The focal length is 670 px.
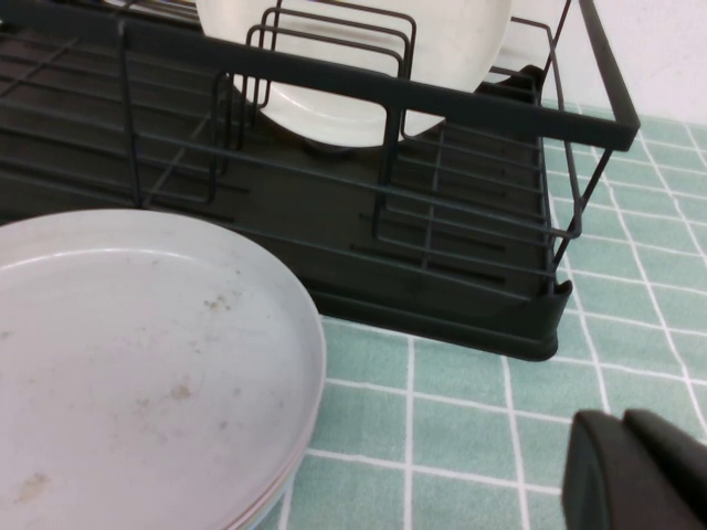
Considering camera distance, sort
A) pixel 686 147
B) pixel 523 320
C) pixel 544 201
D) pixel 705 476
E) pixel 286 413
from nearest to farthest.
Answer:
pixel 705 476 → pixel 286 413 → pixel 523 320 → pixel 544 201 → pixel 686 147

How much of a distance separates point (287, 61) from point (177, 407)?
14.8 centimetres

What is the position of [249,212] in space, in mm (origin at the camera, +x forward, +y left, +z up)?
(395, 57, 36)

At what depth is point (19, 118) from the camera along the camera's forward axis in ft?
1.425

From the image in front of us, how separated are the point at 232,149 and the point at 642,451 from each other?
0.378 metres

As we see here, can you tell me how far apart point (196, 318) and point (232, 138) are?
0.575 feet

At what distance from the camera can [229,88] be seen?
429 millimetres

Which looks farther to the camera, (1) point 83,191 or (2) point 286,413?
(1) point 83,191

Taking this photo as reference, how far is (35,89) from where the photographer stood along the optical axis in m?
0.465

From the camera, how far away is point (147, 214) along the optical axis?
1.093 feet

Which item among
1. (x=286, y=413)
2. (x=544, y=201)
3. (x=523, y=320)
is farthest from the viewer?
(x=544, y=201)

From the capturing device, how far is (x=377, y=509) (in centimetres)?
27.0

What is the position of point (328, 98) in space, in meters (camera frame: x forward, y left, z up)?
(0.431, 0.010, 0.112)

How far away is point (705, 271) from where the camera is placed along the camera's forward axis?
0.437 m

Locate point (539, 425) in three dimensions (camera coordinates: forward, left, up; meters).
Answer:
(0.316, -0.092, -0.072)

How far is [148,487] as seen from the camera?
0.250 m

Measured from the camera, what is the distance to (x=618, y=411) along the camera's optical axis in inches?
13.07

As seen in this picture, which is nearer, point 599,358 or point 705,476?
point 705,476

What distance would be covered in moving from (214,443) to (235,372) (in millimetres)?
36

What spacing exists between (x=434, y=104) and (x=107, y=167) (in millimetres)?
232

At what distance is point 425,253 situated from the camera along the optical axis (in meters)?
0.381

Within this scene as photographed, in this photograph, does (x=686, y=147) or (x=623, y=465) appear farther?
(x=686, y=147)

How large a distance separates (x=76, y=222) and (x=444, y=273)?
0.195 m
